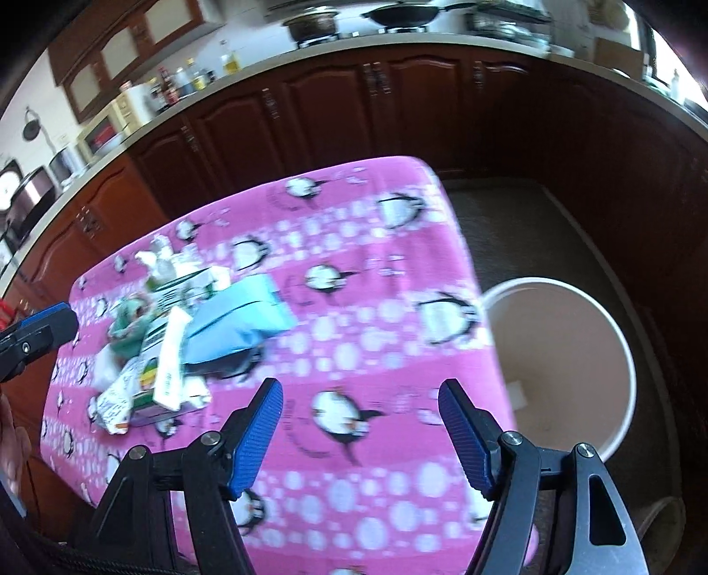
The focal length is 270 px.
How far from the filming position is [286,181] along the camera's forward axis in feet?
1.081

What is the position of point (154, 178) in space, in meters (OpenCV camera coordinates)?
(-1.018, -0.685, 0.968)

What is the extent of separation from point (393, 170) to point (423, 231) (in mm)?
104

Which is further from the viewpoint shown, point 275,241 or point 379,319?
point 275,241

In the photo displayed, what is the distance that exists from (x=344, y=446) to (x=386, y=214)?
24.4 cm

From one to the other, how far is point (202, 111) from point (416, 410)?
129.3cm

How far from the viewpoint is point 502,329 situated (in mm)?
392

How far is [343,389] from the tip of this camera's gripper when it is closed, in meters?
0.081

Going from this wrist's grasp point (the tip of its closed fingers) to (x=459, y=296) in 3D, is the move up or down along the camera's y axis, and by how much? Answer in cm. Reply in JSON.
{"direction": "up", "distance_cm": 5.2}

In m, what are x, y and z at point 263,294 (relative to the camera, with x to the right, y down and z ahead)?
(-0.083, -0.018, 0.234)

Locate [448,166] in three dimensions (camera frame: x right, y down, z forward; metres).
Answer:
(0.433, -0.695, 1.094)

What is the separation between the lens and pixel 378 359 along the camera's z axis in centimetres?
21.4

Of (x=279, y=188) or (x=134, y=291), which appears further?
(x=134, y=291)

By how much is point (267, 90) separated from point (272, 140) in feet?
0.772

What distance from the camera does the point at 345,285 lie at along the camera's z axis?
266mm

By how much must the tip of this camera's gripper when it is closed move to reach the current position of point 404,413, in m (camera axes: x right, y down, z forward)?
(0.033, 0.034, 0.056)

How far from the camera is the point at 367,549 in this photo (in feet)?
0.433

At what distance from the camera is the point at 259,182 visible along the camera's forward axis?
44.19 inches

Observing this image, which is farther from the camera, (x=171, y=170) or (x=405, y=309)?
(x=171, y=170)

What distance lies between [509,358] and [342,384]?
377mm

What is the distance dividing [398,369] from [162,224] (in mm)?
1524

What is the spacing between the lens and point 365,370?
0.694ft

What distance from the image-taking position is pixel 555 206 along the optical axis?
1.030 metres

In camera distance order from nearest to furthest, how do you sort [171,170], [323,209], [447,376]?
[447,376]
[323,209]
[171,170]

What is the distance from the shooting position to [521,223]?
101.3 centimetres

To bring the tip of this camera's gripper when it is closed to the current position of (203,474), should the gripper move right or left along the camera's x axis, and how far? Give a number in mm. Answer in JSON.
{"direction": "left", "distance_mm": 43}

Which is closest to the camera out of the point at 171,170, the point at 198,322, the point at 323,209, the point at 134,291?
the point at 198,322
